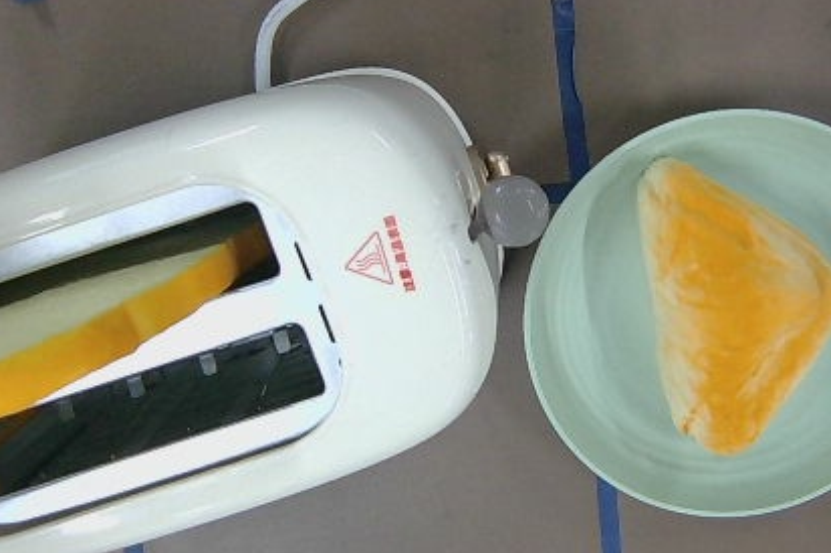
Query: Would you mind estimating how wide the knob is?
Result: 24 mm
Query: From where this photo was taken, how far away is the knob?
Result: 310 mm
